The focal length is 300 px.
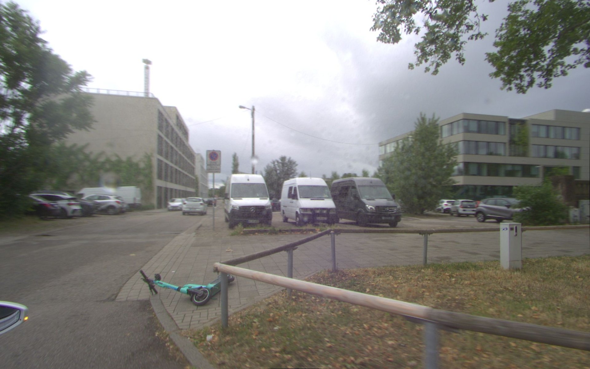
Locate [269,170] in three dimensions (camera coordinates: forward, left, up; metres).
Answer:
(59.33, 5.04, 3.66)

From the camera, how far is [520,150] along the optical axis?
187ft

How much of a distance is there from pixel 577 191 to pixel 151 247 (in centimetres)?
2007

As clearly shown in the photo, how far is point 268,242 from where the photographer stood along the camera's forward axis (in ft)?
31.1

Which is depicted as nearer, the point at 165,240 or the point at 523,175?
the point at 165,240

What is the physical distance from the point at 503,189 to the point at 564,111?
26.7 meters

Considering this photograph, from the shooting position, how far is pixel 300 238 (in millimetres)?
10323

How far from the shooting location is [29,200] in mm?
15731

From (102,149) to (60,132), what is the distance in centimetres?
2782

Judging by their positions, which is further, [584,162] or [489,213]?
[584,162]

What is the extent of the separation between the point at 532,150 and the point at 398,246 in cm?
6492

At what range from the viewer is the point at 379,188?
55.0ft

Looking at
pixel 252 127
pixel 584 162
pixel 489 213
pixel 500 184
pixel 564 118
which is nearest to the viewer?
pixel 489 213

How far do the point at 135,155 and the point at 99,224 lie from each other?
92.6 ft

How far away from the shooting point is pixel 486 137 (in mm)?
55276

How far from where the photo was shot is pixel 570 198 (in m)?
15.1

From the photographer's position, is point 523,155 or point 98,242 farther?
point 523,155

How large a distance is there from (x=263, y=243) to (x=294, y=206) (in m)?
6.22

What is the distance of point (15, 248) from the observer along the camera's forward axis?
27.8ft

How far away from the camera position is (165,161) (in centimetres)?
4628

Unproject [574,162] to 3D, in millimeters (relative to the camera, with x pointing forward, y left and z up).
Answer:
(59806, -55267, 5237)

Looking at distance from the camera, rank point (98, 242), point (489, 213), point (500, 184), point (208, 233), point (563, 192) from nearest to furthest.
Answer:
point (98, 242), point (208, 233), point (563, 192), point (489, 213), point (500, 184)

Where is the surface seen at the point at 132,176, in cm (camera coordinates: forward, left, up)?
(3454, 1865, 157)
